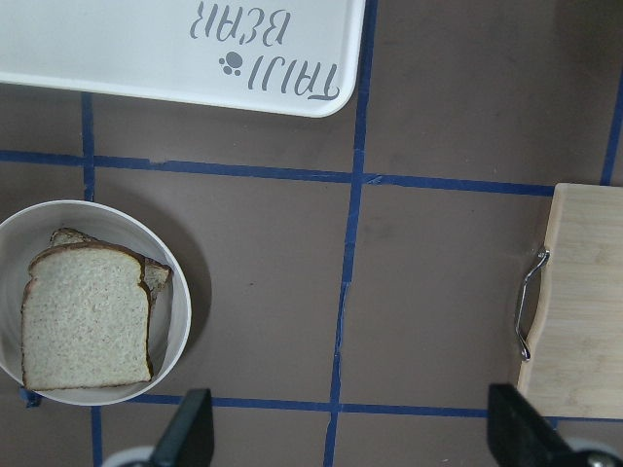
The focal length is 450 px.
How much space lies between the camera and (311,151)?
41.2cm

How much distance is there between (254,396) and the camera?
46.4cm

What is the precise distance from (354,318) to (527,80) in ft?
0.90

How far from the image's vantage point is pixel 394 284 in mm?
442

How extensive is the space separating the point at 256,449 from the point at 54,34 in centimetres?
44.3

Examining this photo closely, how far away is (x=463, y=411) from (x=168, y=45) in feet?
1.50

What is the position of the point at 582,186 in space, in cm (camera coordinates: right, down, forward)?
(24.5, -4.1, 41.5)

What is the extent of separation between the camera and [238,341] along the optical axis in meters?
0.45

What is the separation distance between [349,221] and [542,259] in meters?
0.19

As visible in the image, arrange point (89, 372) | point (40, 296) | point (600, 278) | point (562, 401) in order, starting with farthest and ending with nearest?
point (562, 401) → point (600, 278) → point (89, 372) → point (40, 296)

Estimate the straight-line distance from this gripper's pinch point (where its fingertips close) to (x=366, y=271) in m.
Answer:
0.28

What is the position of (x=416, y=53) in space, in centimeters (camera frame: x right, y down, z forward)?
(8.7, -15.6, 39.7)

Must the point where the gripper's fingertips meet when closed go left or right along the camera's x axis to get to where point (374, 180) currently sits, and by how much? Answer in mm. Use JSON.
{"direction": "right", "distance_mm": 42}

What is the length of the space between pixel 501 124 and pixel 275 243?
0.24 meters

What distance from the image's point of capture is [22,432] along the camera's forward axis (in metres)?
0.47

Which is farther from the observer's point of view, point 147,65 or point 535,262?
point 535,262

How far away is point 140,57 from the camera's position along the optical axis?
15.32 inches

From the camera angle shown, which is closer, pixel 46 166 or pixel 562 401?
pixel 46 166

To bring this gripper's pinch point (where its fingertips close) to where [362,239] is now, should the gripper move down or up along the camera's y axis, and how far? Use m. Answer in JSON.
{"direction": "up", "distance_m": 0.051}

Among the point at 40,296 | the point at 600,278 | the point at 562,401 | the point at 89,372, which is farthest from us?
the point at 562,401

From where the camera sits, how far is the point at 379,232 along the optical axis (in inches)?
16.95

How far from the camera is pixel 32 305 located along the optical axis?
14.86 inches

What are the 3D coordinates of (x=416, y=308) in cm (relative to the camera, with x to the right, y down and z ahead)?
(9.8, 7.8, 44.8)

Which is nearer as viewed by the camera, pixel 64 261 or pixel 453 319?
pixel 64 261

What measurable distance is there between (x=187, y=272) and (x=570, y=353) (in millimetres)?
388

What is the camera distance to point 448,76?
1.318 feet

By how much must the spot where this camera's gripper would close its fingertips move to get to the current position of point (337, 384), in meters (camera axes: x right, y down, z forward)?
(0.010, 0.099, 0.303)
